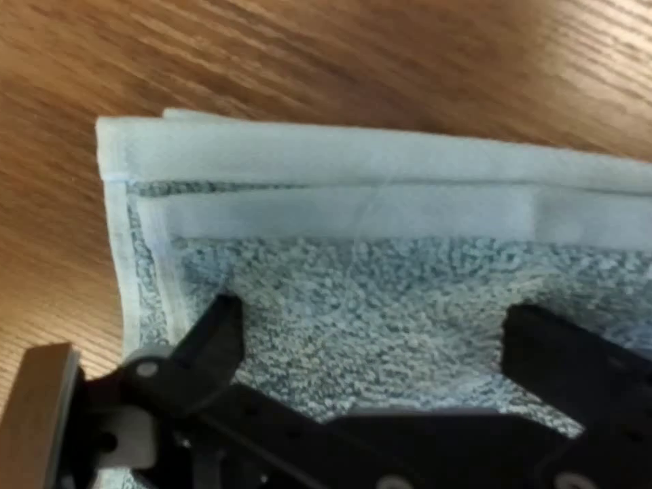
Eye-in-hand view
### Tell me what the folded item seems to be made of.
It seems to be made of looped terry fabric, like a towel.

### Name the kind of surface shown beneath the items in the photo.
A brown wood-grain surface

### How far is the hems near x=337, y=212 located from pixel x=321, y=358?
47 mm

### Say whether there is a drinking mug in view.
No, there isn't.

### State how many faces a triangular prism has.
Five faces

